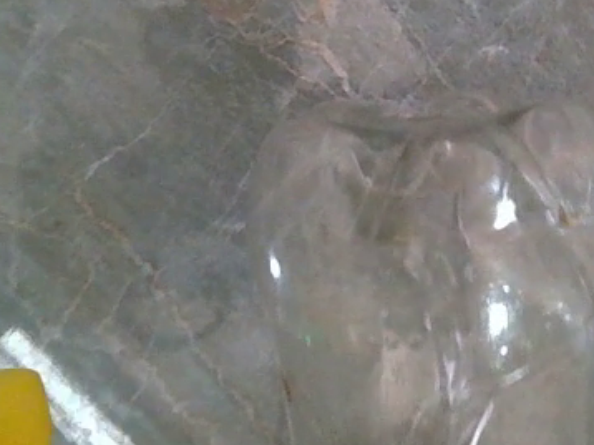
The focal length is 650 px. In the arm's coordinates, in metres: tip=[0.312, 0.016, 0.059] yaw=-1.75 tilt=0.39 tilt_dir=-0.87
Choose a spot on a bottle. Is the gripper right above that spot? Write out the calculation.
Bottle: at (442, 251)
Spot straight below the gripper: (317, 291)
Error right in the image ~ 0.024 m
Error up in the image ~ 0.007 m
Image right, in the arm's axes = (cos(yaw), sin(yaw)) = (cos(-1.75), sin(-1.75)) = (-0.178, -0.984)
Image up, in the arm's axes = (-sin(yaw), cos(yaw)) = (0.984, -0.178)
Move = error right * image right + error up * image up = 0.024 * (-0.178, -0.984) + 0.007 * (0.984, -0.178) = (0.003, -0.025) m
Goal = tip + move = (0.312, 0.016) + (0.003, -0.025) = (0.315, -0.009) m
Distance to move = sqrt(0.003**2 + (-0.025)**2) = 0.025 m
Lined up (within 0.02 m)? 0.025 >= 0.02, so no
